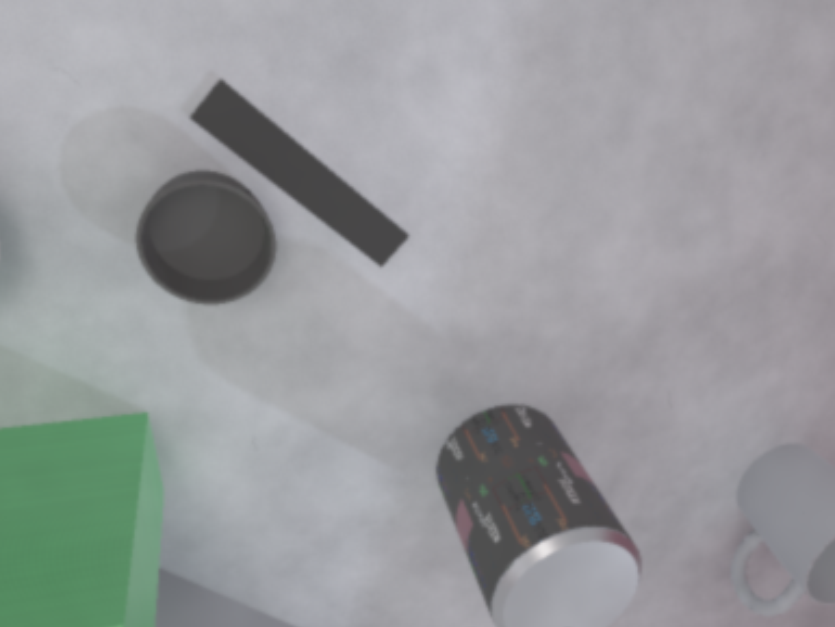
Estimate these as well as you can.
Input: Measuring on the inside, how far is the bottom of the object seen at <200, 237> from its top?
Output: 0.7 inches
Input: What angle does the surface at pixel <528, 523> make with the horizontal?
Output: 90°
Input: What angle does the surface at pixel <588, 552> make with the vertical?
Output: 88°
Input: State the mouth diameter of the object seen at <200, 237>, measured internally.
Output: 1.9 inches
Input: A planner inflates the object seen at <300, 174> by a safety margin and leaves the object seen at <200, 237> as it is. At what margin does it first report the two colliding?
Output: 0.3 inches
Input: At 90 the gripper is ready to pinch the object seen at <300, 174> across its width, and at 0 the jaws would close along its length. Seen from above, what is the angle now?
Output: 48°
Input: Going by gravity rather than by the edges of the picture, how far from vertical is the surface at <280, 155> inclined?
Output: 90°
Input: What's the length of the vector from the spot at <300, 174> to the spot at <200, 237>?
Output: 1.9 inches
